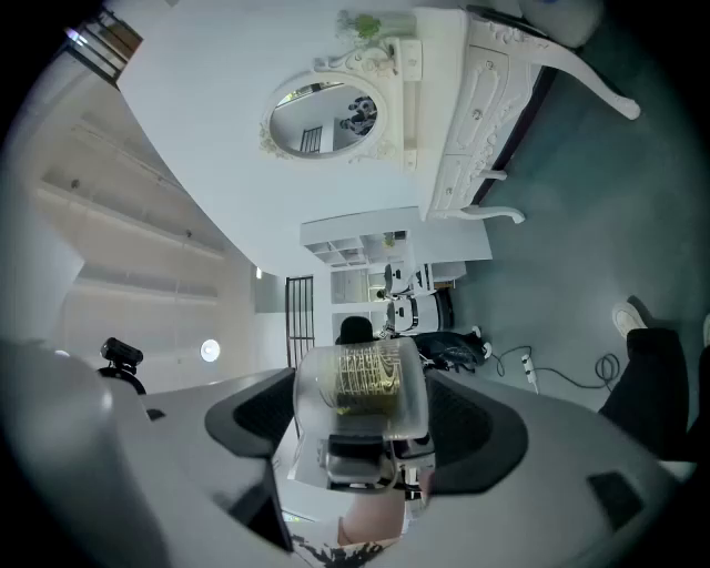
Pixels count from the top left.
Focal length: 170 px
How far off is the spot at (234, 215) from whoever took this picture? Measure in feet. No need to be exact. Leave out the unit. 5
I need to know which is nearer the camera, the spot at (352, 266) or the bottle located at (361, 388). bottle located at (361, 388)
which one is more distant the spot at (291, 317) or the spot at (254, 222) spot at (291, 317)
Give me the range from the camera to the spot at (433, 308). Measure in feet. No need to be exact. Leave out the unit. 9
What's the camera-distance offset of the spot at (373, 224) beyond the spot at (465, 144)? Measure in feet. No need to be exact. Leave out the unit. 4
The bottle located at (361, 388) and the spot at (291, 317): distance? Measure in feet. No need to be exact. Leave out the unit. 15
